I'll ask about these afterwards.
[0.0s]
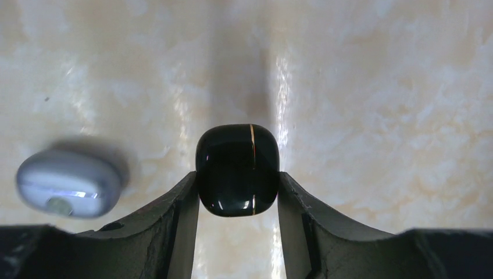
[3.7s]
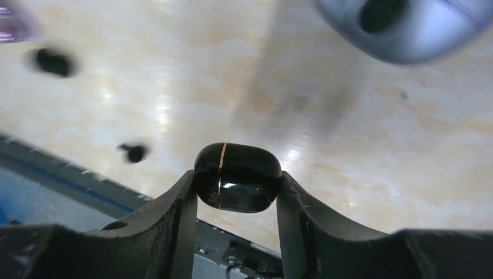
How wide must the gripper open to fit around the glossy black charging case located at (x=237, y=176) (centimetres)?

4.3 cm

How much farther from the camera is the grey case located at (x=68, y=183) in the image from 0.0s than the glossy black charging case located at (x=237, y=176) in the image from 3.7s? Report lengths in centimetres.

4.6 cm

